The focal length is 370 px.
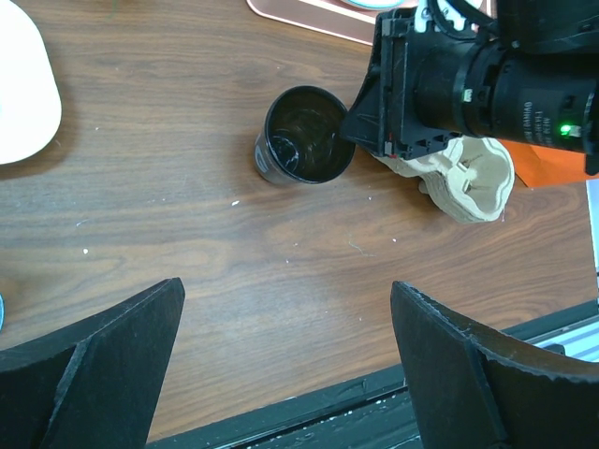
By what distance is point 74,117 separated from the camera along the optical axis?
34.2 cm

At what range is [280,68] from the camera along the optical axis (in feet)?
1.401

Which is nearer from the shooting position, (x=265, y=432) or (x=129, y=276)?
(x=129, y=276)

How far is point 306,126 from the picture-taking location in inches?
15.09

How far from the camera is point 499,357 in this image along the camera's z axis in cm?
7.4

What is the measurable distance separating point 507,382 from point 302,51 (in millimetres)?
446

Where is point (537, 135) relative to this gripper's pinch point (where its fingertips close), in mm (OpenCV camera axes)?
(134, -74, 47)

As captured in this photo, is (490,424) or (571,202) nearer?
(490,424)

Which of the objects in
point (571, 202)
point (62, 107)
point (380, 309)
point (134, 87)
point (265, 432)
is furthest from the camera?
point (571, 202)

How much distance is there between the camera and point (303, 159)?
15.90 inches

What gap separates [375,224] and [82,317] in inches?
13.31

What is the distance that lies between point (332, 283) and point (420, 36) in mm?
288

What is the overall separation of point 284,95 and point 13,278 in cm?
28.9

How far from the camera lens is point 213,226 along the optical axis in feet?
1.275

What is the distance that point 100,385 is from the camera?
8.8cm

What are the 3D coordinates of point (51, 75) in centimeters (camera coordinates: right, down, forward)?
(-21.5, -12.9, 30.6)

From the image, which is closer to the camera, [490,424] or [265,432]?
[490,424]

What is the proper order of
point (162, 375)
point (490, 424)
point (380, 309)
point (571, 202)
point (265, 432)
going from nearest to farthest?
1. point (490, 424)
2. point (162, 375)
3. point (265, 432)
4. point (380, 309)
5. point (571, 202)

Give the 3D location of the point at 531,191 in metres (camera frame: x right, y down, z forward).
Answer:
(0.371, -0.060, 0.594)

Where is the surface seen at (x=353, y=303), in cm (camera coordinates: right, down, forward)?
(5.9, 9.4, 45.3)

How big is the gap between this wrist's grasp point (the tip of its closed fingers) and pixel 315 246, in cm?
28.8

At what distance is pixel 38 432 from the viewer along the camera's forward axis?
0.221ft

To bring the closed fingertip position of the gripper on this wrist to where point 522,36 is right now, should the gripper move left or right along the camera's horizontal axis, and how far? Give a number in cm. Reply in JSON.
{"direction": "right", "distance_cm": 10.7}

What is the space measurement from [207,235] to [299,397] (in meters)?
0.214

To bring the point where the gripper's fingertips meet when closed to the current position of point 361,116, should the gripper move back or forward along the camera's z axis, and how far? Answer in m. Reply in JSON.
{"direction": "forward", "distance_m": 0.161}

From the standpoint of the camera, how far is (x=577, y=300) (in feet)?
2.074

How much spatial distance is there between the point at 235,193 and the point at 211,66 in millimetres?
140
